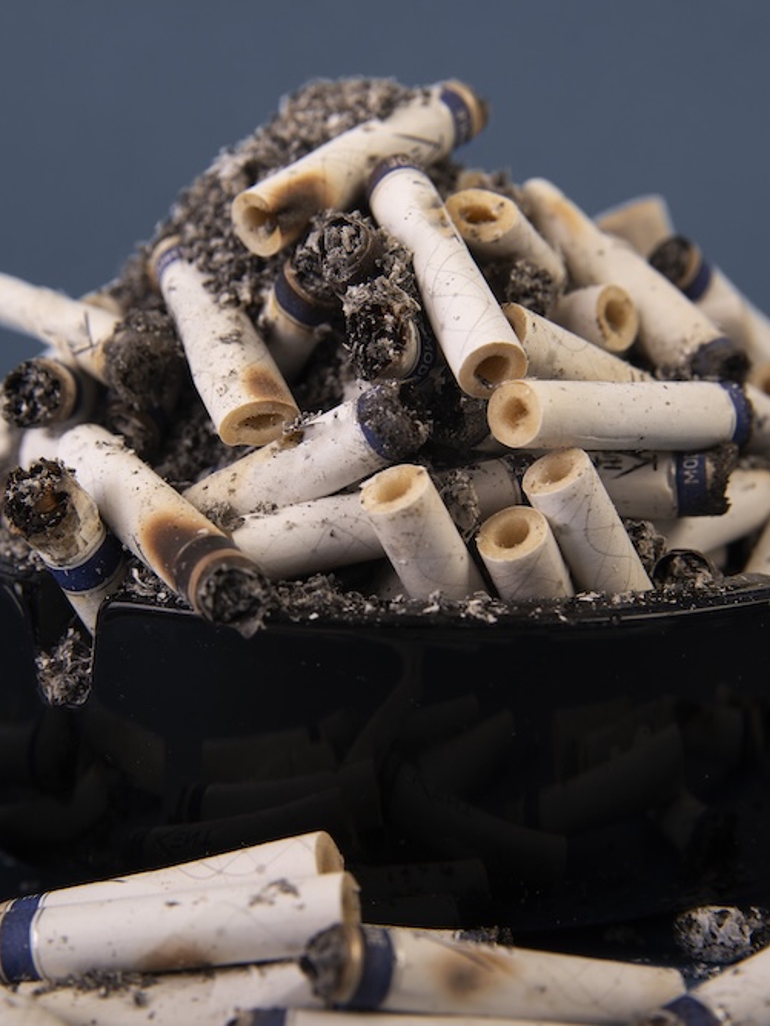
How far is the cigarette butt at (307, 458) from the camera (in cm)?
32.1
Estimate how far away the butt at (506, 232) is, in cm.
34.4
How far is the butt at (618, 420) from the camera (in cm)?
32.9
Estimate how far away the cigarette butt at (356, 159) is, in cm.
33.2
